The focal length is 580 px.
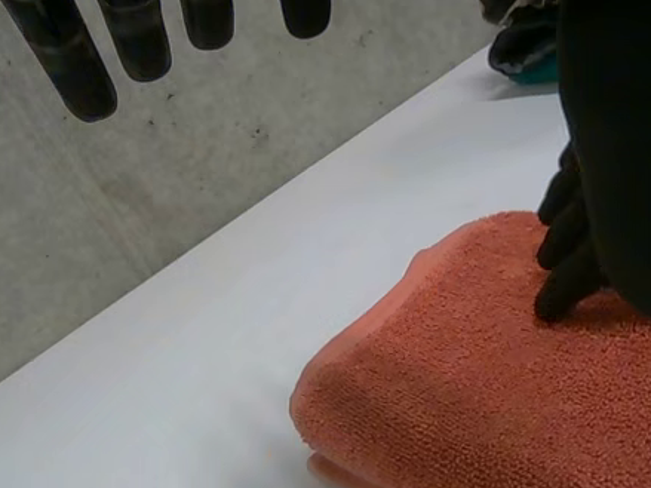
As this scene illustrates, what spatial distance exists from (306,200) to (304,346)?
0.292 m

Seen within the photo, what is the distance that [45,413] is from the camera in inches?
19.70

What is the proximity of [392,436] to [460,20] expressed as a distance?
788 mm

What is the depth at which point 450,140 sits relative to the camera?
0.615 meters

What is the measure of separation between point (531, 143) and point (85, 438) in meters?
0.436

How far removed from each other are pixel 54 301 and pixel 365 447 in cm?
51.0

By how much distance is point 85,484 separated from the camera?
377mm

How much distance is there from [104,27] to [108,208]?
198 millimetres

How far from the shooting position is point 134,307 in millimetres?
628

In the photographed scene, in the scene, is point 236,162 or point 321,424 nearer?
point 321,424

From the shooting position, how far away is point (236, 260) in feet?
1.965

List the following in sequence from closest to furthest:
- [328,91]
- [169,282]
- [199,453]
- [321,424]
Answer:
[321,424]
[199,453]
[169,282]
[328,91]

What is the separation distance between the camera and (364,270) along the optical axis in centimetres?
45.0

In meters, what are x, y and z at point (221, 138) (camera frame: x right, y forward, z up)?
(-0.128, 0.720, 0.130)

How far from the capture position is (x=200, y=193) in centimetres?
71.6

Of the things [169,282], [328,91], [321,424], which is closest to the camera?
[321,424]

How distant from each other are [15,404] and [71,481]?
0.211 meters

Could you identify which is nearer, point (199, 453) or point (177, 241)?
point (199, 453)

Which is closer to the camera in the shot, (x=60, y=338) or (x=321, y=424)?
(x=321, y=424)

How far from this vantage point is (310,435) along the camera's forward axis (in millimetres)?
275

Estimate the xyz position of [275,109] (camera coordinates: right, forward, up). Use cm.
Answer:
(-6.5, 75.0, 17.4)

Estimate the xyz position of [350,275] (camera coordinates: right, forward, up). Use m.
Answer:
(0.019, 0.455, -0.024)

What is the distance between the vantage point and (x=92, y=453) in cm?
40.4
